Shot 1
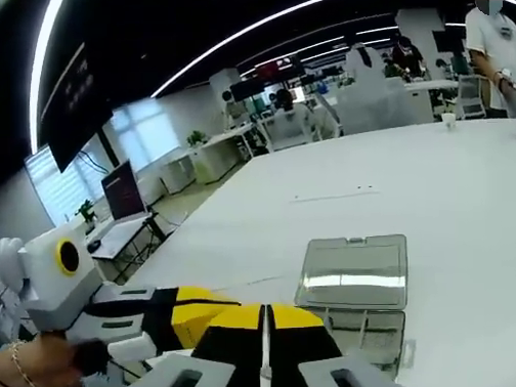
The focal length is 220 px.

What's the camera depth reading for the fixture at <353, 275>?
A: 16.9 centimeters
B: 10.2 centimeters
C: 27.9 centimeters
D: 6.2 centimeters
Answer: C
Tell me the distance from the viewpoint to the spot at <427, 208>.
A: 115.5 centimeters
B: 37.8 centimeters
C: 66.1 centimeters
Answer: B
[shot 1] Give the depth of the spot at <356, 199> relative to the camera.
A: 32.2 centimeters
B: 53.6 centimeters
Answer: B
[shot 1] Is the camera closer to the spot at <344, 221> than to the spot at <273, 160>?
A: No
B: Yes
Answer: B
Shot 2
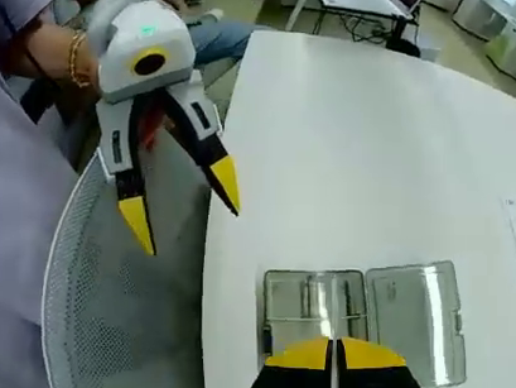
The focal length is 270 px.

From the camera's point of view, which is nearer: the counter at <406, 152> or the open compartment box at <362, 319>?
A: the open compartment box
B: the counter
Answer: A
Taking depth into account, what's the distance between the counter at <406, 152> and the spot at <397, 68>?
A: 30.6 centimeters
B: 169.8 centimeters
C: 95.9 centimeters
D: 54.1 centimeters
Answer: A
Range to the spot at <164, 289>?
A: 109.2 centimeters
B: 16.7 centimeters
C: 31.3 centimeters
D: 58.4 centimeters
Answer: C
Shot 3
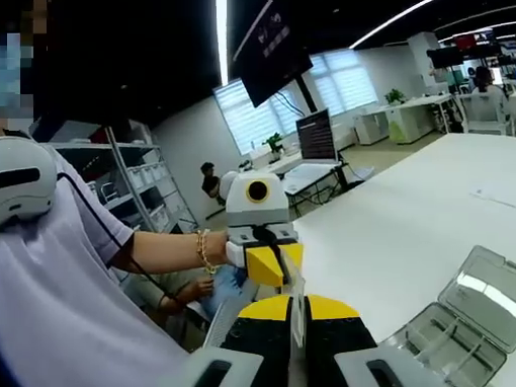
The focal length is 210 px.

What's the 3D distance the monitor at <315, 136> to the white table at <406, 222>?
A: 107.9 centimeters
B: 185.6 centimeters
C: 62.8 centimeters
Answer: C
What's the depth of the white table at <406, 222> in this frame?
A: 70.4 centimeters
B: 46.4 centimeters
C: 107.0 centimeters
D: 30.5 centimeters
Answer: B
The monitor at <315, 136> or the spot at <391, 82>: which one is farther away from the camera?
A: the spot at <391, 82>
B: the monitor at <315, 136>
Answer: A
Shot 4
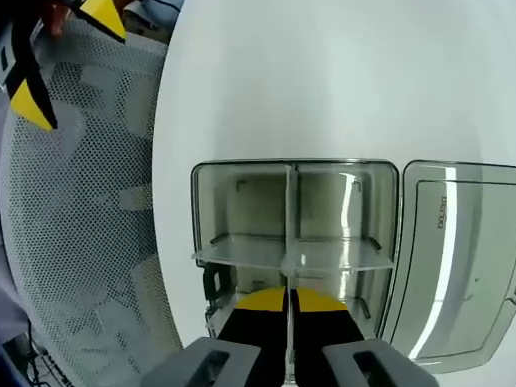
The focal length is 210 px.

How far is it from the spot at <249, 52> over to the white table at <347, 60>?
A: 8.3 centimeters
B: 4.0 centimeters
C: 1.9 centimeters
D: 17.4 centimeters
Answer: A
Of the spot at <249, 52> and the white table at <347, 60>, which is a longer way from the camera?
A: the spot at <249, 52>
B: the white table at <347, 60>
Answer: A
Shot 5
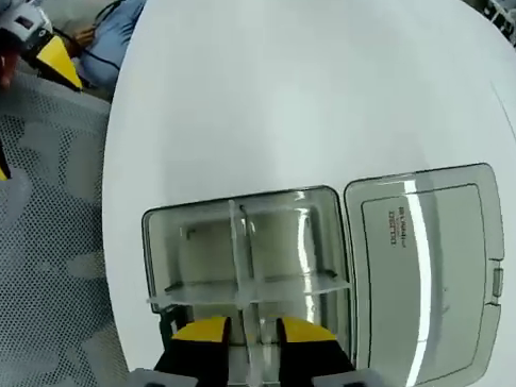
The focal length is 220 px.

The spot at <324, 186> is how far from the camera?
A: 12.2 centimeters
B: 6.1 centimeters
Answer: A
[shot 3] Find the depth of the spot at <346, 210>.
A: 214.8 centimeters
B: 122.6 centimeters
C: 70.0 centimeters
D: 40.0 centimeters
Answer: C
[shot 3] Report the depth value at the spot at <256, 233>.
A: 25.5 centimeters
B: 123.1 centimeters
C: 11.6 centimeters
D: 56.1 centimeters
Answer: A
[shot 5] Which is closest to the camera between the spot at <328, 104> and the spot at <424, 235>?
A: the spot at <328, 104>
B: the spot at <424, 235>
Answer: B
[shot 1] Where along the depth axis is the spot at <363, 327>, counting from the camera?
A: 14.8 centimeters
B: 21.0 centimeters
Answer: B
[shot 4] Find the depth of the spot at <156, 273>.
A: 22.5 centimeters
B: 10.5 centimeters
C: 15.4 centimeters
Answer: A
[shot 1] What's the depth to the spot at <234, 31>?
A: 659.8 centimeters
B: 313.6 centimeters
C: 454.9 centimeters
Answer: B
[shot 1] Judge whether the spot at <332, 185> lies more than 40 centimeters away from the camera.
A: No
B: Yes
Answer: B
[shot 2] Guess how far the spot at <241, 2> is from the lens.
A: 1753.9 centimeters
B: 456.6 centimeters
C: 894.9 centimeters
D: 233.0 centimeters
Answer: D
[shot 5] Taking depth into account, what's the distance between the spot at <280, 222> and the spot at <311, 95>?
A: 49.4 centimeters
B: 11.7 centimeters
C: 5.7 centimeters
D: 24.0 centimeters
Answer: B
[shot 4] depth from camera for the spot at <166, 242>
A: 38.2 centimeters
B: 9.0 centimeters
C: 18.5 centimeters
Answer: C
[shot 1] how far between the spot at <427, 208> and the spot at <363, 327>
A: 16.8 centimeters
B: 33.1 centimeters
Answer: B
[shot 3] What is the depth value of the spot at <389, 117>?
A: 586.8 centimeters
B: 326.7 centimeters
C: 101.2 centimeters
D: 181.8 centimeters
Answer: B
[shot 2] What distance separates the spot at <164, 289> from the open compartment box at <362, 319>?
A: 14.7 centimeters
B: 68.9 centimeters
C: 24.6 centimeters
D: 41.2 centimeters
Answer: C
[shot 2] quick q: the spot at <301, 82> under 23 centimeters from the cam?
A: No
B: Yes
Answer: A
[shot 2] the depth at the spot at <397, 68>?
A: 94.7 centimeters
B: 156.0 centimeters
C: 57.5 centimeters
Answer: C
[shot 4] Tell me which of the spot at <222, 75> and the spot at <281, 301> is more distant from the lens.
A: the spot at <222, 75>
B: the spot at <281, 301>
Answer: A
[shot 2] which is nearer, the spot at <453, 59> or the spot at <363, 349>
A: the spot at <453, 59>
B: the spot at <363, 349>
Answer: B
